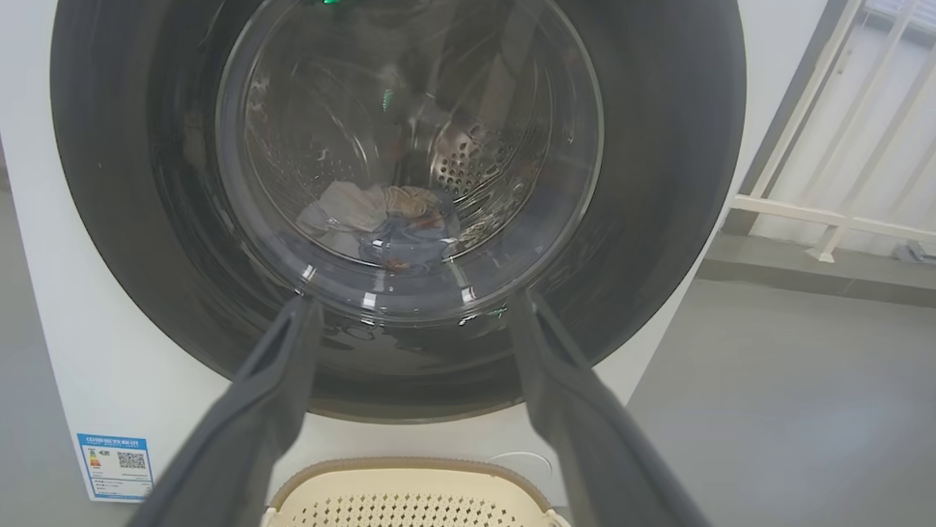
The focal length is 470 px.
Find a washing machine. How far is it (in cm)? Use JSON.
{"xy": [396, 99], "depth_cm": 38.3}
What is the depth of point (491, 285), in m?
0.434
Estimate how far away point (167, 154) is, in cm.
33.5
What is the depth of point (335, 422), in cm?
48.3
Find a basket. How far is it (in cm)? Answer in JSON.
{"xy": [371, 517], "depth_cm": 50.5}
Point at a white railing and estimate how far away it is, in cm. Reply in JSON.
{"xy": [890, 215], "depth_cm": 144.0}
